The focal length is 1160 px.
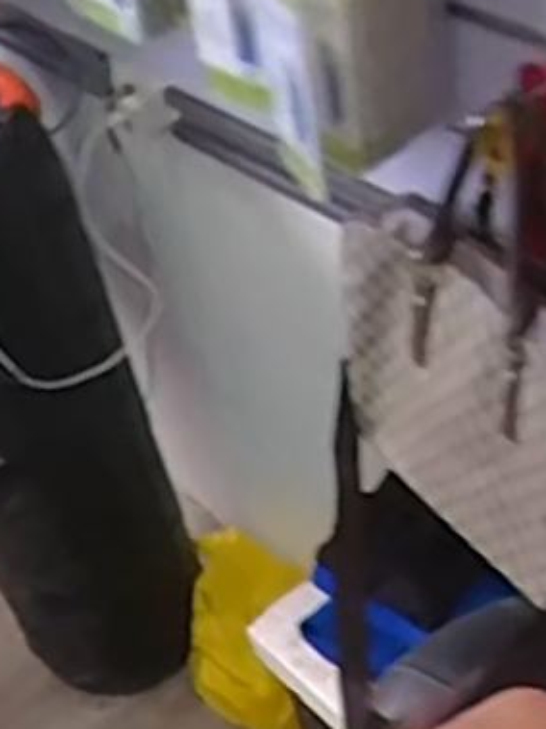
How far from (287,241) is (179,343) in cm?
31.2

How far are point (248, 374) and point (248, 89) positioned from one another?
595 millimetres

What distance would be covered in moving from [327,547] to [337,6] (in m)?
0.65

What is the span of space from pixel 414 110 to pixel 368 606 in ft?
1.91

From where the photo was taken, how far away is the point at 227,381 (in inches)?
62.19

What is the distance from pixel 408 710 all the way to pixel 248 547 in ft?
2.01

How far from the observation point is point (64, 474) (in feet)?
4.76

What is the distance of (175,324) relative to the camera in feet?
5.07

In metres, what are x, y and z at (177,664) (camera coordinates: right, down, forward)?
(-0.144, 0.445, 1.702)

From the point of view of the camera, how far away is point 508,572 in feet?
3.36

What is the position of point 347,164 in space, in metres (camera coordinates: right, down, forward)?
(0.058, -0.148, 0.910)

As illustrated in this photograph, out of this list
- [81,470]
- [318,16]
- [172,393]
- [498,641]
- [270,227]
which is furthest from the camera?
[172,393]

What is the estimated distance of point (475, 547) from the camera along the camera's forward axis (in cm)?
105.8

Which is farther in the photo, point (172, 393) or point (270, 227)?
point (172, 393)

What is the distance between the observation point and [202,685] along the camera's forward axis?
1640mm

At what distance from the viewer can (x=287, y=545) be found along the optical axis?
5.987ft

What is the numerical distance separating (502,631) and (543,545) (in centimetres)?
15.1

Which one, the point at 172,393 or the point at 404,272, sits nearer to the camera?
the point at 404,272

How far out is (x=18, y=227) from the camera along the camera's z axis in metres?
1.23

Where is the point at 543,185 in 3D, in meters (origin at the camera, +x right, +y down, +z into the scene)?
(0.196, -0.128, 0.852)

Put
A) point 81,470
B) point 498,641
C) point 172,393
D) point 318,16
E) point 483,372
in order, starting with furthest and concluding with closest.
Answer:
point 172,393, point 81,470, point 498,641, point 483,372, point 318,16

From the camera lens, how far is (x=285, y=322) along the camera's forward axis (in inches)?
56.27

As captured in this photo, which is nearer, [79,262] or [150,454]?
[79,262]
